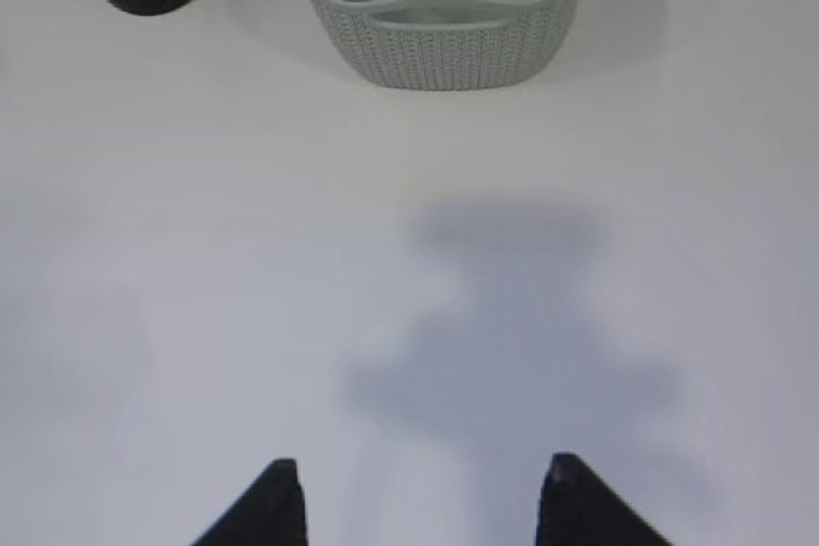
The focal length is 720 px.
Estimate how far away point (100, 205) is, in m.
0.440
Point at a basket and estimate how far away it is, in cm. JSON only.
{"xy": [444, 33], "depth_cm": 37.7}
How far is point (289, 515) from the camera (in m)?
0.104
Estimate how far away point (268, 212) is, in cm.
43.2
